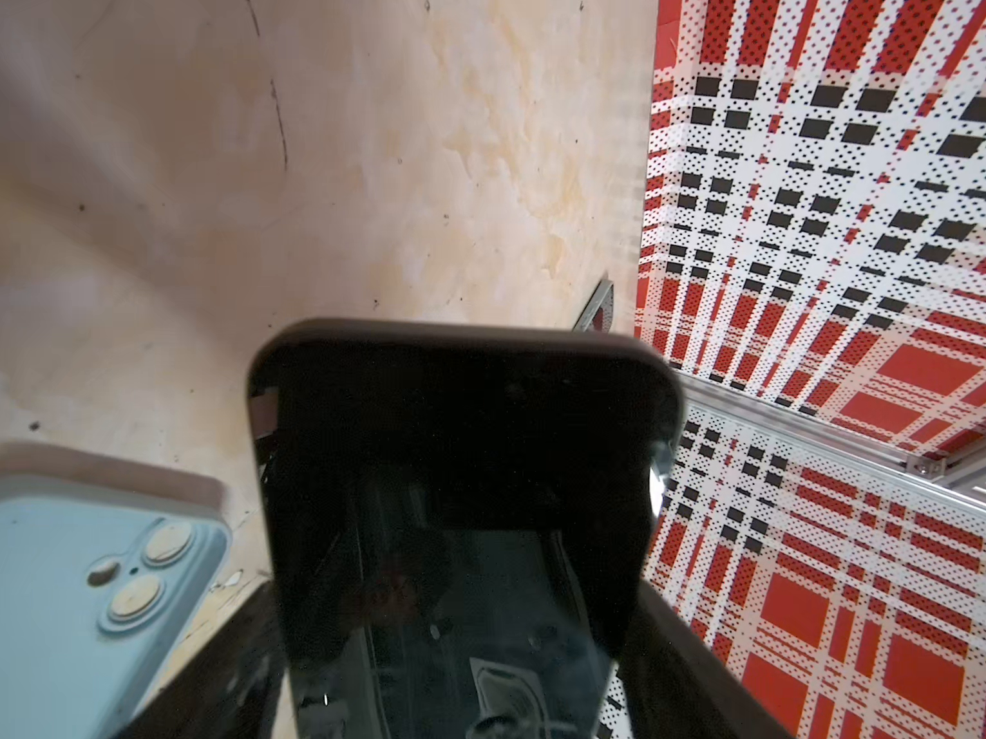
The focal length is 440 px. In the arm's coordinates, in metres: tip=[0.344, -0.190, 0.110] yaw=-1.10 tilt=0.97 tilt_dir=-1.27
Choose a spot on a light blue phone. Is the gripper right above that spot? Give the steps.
Light blue phone: pixel (15, 632)
Where the gripper would land: (195, 423)
Gap right in the picture ~ -0.058 m
Gap up in the picture ~ -0.026 m
Picture right, in the arm's axes = (cos(yaw), sin(yaw)) = (cos(-1.10), sin(-1.10)) = (0.454, -0.891)
Picture up, in the arm's axes = (-sin(yaw), cos(yaw)) = (0.891, 0.454)
Move = gap right * picture right + gap up * picture up = -0.058 * (0.454, -0.891) + (-0.026) * (0.891, 0.454) = (-0.049, 0.040) m
New position = tip + move = (0.344, -0.190) + (-0.049, 0.040) = (0.295, -0.150) m
Distance to move = sqrt((-0.049)**2 + 0.040**2) = 0.063 m
Lined up (within 0.02 m)? 0.063 >= 0.02, so no
